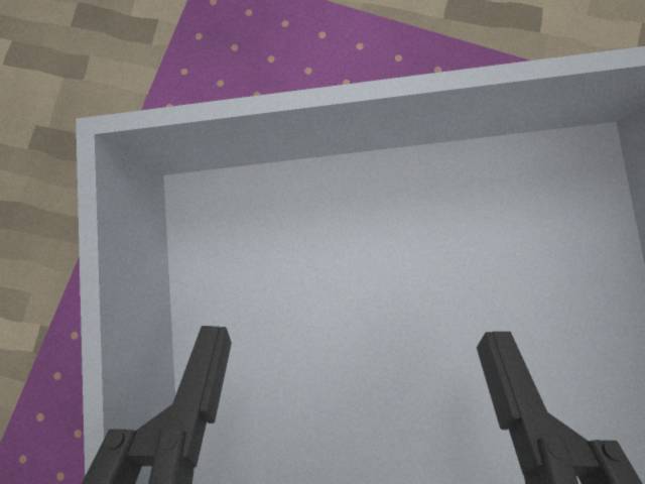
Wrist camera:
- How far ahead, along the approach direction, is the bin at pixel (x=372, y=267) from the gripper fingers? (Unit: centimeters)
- 4.4 cm
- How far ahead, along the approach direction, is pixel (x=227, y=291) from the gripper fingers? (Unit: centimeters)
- 3.6 cm
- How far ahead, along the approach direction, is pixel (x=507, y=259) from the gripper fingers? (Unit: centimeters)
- 4.6 cm
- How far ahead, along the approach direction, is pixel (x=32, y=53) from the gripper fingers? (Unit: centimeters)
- 14.3 cm
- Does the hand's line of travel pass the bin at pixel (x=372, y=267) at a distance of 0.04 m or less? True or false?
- true
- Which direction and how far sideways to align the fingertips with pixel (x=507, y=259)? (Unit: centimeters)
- 7.2 cm right
